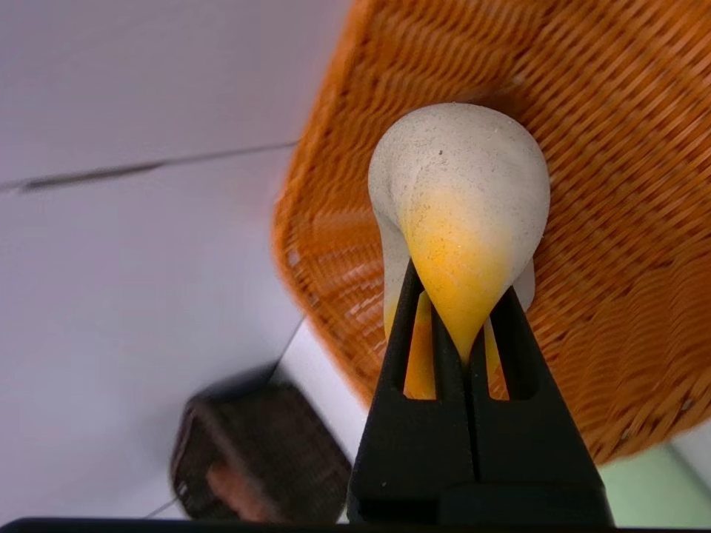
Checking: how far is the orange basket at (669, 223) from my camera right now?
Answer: Approx. 7.9 in
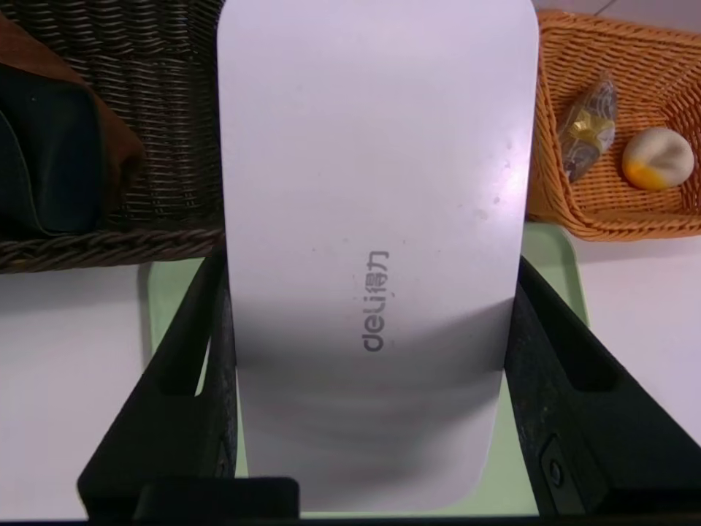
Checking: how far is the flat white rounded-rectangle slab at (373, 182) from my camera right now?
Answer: Approx. 3.9 in
